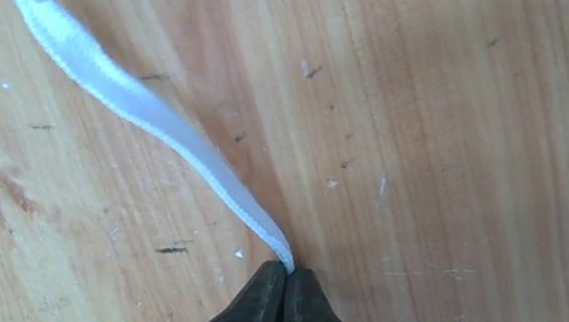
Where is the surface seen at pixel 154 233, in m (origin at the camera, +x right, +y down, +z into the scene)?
(-0.033, 0.019, 0.150)

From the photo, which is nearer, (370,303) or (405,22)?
(405,22)

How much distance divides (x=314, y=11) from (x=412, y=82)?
0.087ft

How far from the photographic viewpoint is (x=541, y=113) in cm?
12.9

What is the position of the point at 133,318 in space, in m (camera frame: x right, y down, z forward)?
(-0.041, 0.043, 0.160)

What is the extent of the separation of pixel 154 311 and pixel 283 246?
0.042 meters

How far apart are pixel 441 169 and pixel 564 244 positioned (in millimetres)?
36

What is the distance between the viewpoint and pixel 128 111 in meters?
0.140

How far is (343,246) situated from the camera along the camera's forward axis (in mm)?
145

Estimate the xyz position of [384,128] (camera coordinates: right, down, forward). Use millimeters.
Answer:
(23, -7, 134)

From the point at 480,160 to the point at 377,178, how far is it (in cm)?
2.4

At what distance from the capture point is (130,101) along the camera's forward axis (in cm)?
13.9

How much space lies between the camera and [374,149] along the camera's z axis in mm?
136

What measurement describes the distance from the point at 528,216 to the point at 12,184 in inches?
5.04

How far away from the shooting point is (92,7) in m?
0.133

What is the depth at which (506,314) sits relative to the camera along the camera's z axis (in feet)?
0.479

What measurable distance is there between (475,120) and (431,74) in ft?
0.048

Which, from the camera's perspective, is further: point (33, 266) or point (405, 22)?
point (33, 266)

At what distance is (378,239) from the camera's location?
0.470 ft

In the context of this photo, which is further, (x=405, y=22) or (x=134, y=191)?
(x=134, y=191)

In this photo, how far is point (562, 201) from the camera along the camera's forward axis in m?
0.134
